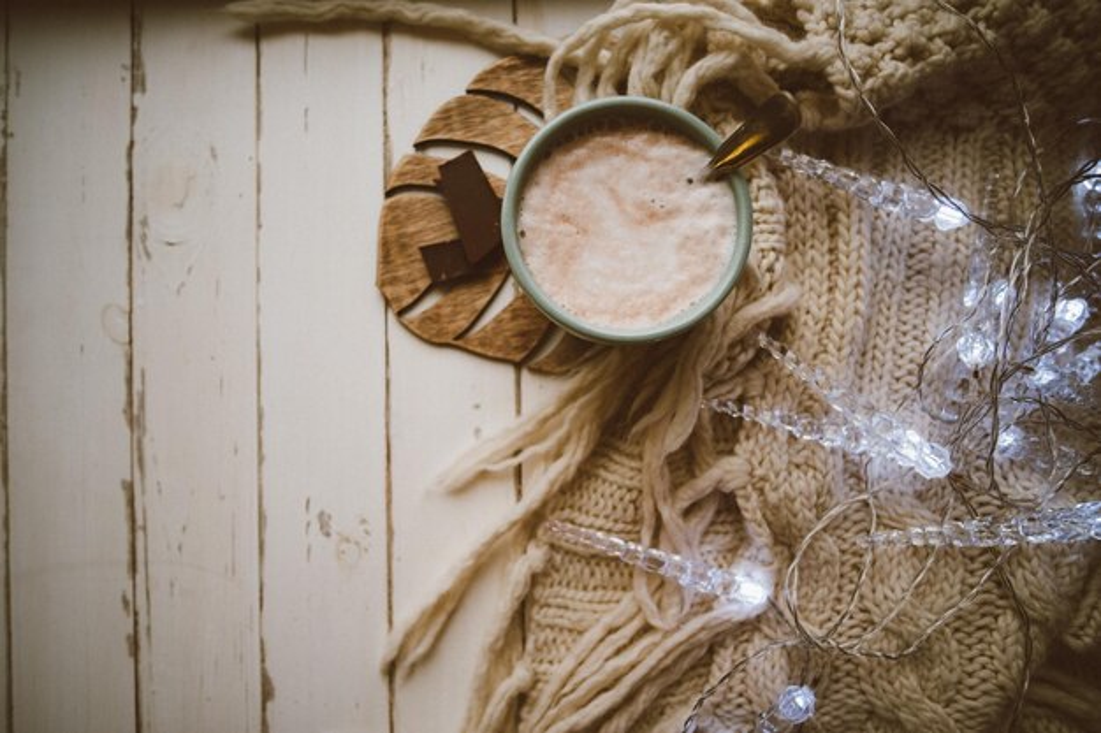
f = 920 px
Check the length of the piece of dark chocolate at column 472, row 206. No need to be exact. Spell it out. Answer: Two inches.
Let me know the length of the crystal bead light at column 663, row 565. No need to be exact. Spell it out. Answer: Four inches.
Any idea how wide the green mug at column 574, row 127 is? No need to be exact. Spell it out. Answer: Four inches.
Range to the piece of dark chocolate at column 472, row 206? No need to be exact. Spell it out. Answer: Fifteen inches.
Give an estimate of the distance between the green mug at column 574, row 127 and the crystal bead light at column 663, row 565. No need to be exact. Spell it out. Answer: Seven inches.
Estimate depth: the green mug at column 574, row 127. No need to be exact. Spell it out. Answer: Fourteen inches.
